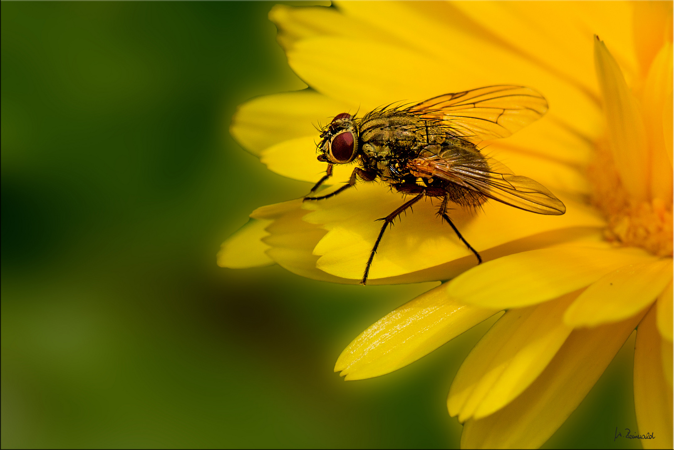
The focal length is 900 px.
distance camera to the yellow petal at (420, 230):
4 cm.
depth at the fly:
4 cm.
range the surface at (86, 345) to the fly at (439, 152):
2 cm.
the surface at (86, 345) depth from viewpoint:
4 cm.
camera depth of the surface at (657, 23):
4 cm.
